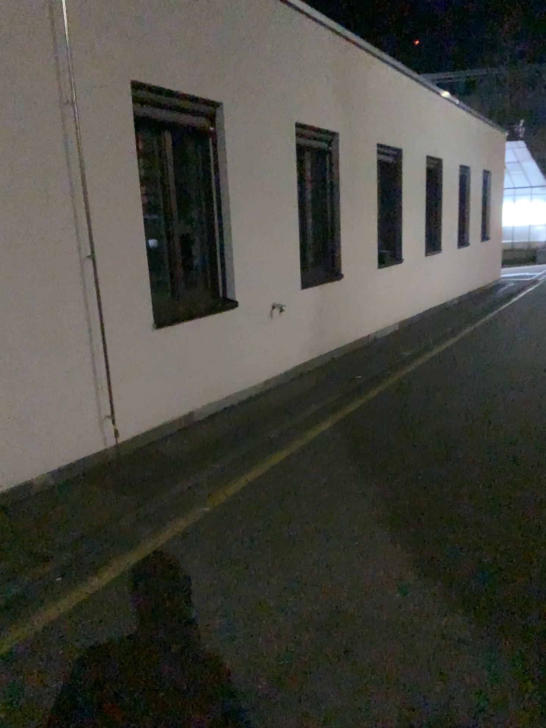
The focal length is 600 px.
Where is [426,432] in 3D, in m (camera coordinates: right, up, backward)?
(1.19, -0.59, -4.64)

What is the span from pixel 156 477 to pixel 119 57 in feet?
9.26

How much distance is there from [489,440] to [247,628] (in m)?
2.60

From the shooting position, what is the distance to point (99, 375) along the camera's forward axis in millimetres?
4113

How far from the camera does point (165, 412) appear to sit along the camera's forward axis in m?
4.75

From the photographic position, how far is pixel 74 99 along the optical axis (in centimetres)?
375

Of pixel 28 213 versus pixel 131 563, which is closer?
pixel 131 563

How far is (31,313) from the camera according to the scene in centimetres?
359

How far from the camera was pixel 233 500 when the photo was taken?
3654 millimetres

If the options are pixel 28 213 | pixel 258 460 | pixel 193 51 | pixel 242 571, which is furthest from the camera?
pixel 193 51

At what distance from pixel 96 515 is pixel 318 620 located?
155 centimetres

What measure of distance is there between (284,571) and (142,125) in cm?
341

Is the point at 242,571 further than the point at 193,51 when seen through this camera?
No

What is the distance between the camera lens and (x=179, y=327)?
4848mm

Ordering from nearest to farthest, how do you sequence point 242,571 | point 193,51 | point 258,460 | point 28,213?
point 242,571
point 28,213
point 258,460
point 193,51

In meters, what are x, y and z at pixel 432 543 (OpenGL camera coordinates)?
(0.80, -0.93, -3.01)

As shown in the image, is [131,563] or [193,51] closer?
[131,563]

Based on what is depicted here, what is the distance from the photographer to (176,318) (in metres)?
4.88

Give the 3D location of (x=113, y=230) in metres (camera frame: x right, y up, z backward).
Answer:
(-1.08, 0.86, -4.13)

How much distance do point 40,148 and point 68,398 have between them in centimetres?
153

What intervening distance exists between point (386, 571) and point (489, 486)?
1.17 metres

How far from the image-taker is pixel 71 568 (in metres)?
2.92

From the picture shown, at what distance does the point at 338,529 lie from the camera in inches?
127
